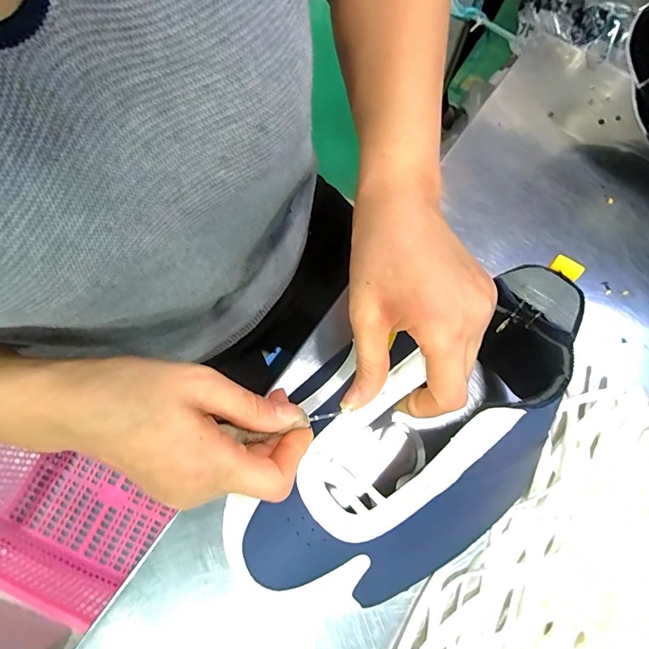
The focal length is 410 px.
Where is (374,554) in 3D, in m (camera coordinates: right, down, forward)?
(0.030, 0.136, 0.241)

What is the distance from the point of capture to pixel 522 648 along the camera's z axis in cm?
24.6

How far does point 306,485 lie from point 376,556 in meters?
0.060

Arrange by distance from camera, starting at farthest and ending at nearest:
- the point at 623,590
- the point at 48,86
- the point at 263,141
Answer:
the point at 623,590 → the point at 263,141 → the point at 48,86

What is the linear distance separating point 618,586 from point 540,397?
14.1cm

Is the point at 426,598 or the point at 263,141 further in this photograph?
the point at 426,598

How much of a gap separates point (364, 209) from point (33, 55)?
0.505 feet

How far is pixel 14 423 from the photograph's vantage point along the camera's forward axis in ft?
0.657

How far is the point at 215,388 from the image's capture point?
0.692 feet

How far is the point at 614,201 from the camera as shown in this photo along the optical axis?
36.8 cm

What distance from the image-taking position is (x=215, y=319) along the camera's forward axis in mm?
353

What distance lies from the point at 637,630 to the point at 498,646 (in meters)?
0.083

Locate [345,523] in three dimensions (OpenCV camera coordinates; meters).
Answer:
(0.012, 0.115, 0.235)

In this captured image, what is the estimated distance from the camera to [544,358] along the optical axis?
0.248 metres

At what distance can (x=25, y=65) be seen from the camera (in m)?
0.133

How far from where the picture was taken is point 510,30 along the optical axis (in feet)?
1.652

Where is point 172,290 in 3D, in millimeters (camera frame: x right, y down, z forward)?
(-91, -20, 242)

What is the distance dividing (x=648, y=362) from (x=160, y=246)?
366 millimetres

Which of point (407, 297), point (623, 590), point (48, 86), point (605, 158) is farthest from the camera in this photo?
point (605, 158)

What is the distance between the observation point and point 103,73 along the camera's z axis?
144 mm

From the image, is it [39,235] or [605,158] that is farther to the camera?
[605,158]

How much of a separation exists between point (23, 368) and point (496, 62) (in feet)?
2.046

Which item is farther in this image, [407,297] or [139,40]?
[407,297]
